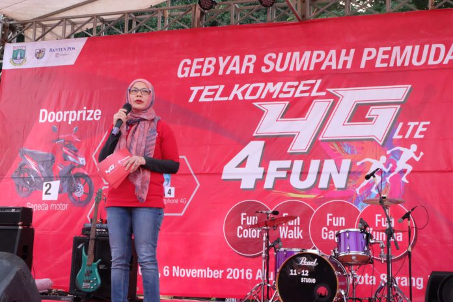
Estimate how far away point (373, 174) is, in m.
5.928
